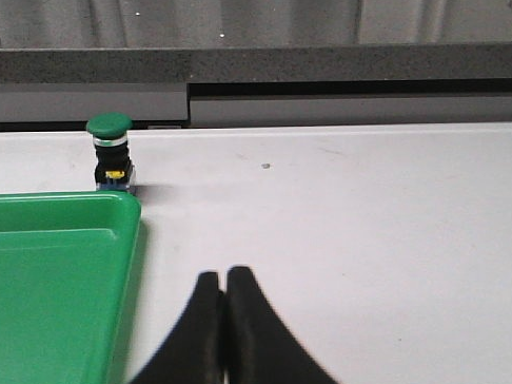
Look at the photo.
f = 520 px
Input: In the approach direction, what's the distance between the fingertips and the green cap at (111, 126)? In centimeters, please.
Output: That'd be 31.7 centimeters.
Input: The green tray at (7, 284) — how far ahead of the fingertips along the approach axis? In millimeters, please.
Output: 220 millimeters forward.
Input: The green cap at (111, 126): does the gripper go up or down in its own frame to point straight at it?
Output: It's down in the gripper's frame.
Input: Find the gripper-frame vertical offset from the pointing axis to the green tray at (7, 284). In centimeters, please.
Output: Go 13.8 centimeters down.
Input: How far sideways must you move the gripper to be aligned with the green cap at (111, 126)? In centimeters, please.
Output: I'd say 9.7 centimeters left.
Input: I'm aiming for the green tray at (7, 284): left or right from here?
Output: Left for the green tray at (7, 284).
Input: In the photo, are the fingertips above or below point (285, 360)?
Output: The fingertips appear above point (285, 360) in the photo.
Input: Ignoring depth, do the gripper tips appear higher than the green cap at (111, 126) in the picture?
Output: No.
